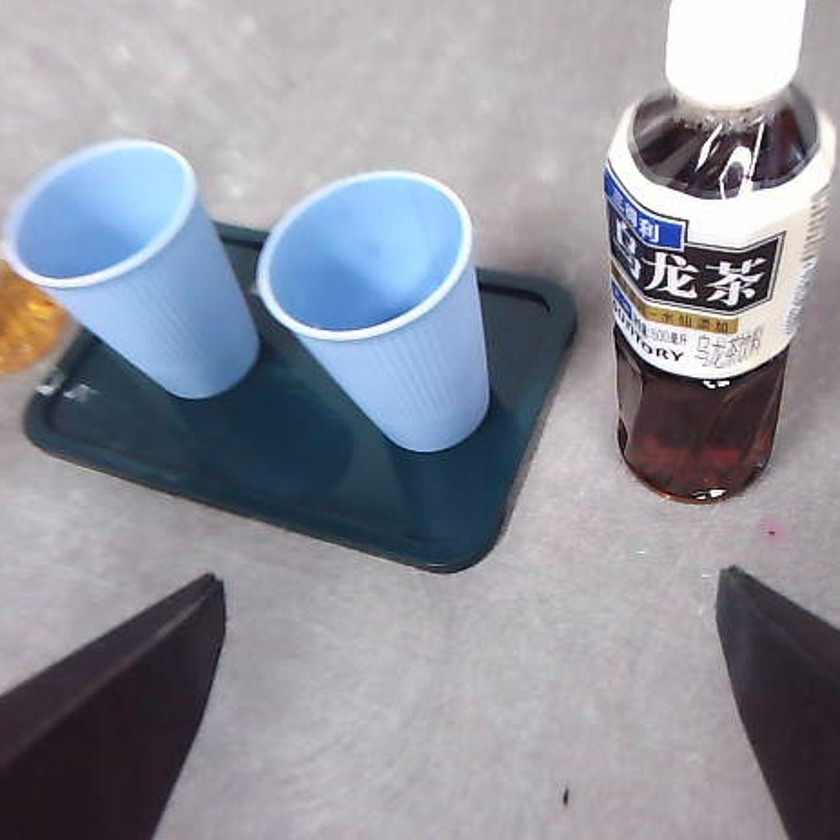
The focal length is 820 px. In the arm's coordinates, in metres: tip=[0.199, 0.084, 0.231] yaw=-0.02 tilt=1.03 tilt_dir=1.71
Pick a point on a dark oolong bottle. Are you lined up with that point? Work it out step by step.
Dark oolong bottle: pixel (713, 260)
Going straight down, the gripper lands at: (613, 834)
Error right in the image ≈ 0.053 m
Error up in the image ≈ 0.112 m
Image right, in the arm's axes = (cos(yaw), sin(yaw)) = (cos(-0.02), sin(-0.02)) = (1.000, -0.020)
Image up, in the arm's axes = (-sin(yaw), cos(yaw)) = (0.020, 1.000)
Move = error right · image right + error up · image up = 0.053 · (1.000, -0.020) + 0.112 · (0.020, 1.000) = (0.055, 0.111) m
New position = tip + move = (0.199, 0.084) + (0.055, 0.111) = (0.254, 0.195) m
Distance to move = √(0.055² + 0.111²) = 0.124 m
Lined up (within 0.02 m)? 0.124 ≥ 0.02, so no
